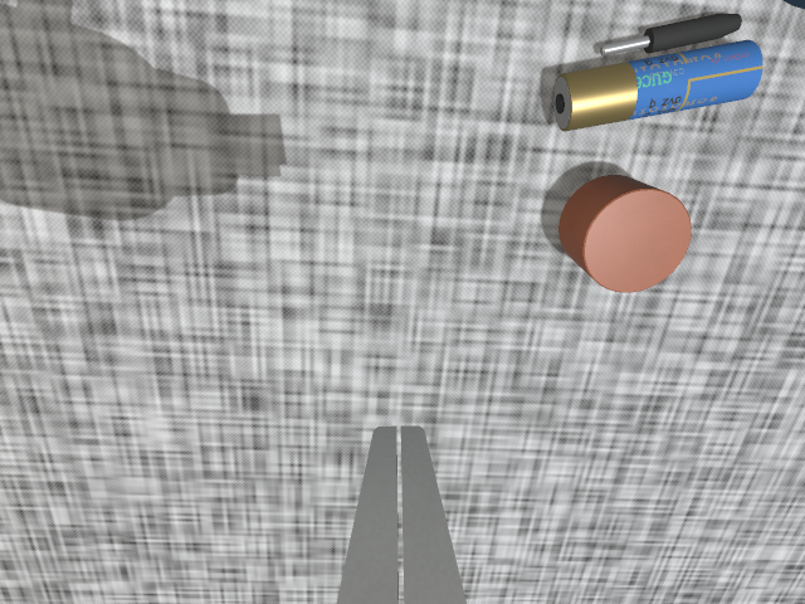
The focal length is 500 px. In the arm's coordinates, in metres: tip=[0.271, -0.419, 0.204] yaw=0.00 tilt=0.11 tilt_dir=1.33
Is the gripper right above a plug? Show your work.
Plug: pixel (678, 34)
Where the gripper would land: (387, 228)
Error right in the image ≈ 0.110 m
Error up in the image ≈ 0.074 m
Image right, in the arm's axes = (cos(yaw), sin(yaw)) = (cos(0.00), sin(0.00)) = (1.000, 0.000)
Image up, in the arm's axes = (-sin(yaw), cos(yaw)) = (0.000, 1.000)
Move = error right · image right + error up · image up = 0.110 · (1.000, 0.000) + 0.074 · (0.000, 1.000) = (0.110, 0.074) m
Target = tip + move = (0.271, -0.419) + (0.110, 0.074) = (0.381, -0.345) m
Length of the move = √(0.110² + 0.074²) = 0.133 m
Lined up (within 0.02 m)? 0.133 ≥ 0.02, so no
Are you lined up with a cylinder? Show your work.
Cylinder: pixel (624, 232)
Where the gripper would land: (387, 228)
Error right in the image ≈ 0.092 m
Error up in the image ≈ 0.005 m
Image right, in the arm's axes = (cos(yaw), sin(yaw)) = (cos(0.00), sin(0.00)) = (1.000, 0.000)
Image up, in the arm's axes = (-sin(yaw), cos(yaw)) = (0.000, 1.000)
Move = error right · image right + error up · image up = 0.092 · (1.000, 0.000) + 0.005 · (0.000, 1.000) = (0.092, 0.005) m
Target = tip + move = (0.271, -0.419) + (0.092, 0.005) = (0.363, -0.414) m
Length of the move = √(0.092² + 0.005²) = 0.092 m
Lined up (within 0.02 m)? 0.092 ≥ 0.02, so no
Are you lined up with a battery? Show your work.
Battery: pixel (657, 84)
Where the gripper would land: (387, 228)
Error right in the image ≈ 0.099 m
Error up in the image ≈ 0.057 m
Image right, in the arm's axes = (cos(yaw), sin(yaw)) = (cos(0.00), sin(0.00)) = (1.000, 0.000)
Image up, in the arm's axes = (-sin(yaw), cos(yaw)) = (0.000, 1.000)
Move = error right · image right + error up · image up = 0.099 · (1.000, 0.000) + 0.057 · (0.000, 1.000) = (0.099, 0.057) m
Target = tip + move = (0.271, -0.419) + (0.099, 0.057) = (0.370, -0.362) m
Length of the move = √(0.099² + 0.057²) = 0.114 m
Lined up (within 0.02 m)? 0.114 ≥ 0.02, so no
